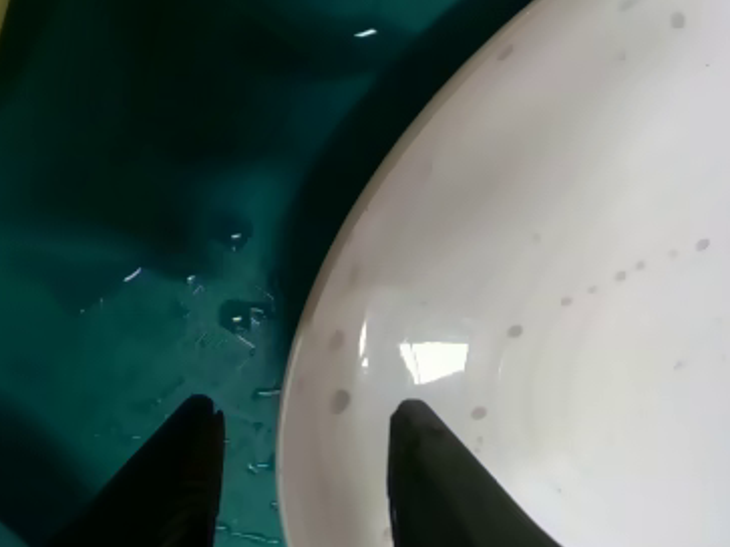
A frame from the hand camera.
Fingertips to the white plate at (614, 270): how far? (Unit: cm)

6.4

